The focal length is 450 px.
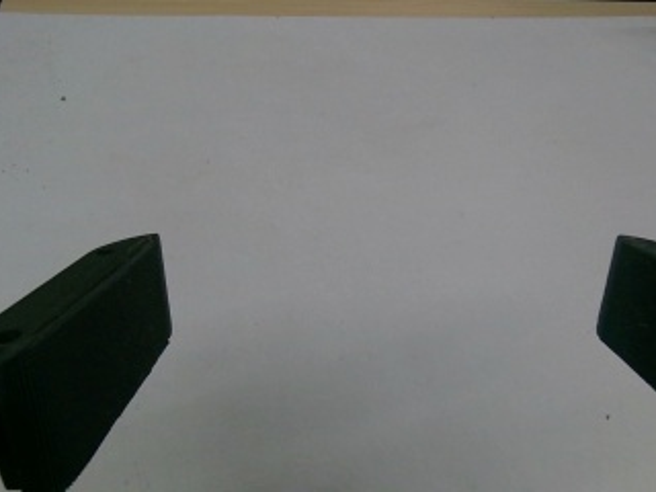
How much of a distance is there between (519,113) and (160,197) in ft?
0.780

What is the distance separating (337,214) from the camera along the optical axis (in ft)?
0.729

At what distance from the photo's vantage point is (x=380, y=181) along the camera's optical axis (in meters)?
0.241

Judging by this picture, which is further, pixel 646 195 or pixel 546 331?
pixel 646 195

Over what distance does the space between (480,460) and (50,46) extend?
341 millimetres

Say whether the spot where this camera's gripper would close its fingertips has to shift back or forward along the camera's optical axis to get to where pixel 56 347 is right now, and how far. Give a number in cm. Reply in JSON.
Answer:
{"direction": "back", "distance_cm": 4.8}

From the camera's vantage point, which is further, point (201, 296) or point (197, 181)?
point (197, 181)

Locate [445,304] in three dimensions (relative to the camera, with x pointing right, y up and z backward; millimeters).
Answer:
(52, -26, -192)

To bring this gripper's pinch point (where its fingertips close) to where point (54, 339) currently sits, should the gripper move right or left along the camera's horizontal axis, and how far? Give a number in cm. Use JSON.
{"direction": "left", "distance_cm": 5.4}

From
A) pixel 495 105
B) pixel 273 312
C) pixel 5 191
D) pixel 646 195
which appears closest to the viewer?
pixel 273 312

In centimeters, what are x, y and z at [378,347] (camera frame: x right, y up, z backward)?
(2.0, -4.0, -17.7)

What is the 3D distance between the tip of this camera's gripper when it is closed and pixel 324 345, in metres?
0.077

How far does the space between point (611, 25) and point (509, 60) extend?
6.73 inches

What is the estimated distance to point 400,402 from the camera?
163 mm

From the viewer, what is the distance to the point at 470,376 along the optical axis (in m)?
0.171

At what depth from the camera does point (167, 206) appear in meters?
0.216

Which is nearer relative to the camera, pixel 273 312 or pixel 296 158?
pixel 273 312

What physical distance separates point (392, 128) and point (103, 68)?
0.605ft

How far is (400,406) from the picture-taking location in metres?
0.162

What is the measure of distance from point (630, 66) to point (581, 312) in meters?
0.294

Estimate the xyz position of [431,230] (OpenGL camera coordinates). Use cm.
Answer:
(5.2, 0.8, -22.1)

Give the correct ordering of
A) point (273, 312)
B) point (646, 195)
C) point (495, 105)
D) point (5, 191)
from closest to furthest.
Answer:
point (273, 312) → point (5, 191) → point (646, 195) → point (495, 105)

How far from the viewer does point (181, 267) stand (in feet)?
0.637

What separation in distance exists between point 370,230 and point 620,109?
0.792ft

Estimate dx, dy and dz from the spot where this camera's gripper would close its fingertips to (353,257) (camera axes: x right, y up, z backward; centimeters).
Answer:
(-0.5, -0.3, -9.5)

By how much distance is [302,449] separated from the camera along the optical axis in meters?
0.150

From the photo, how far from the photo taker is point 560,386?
0.171m
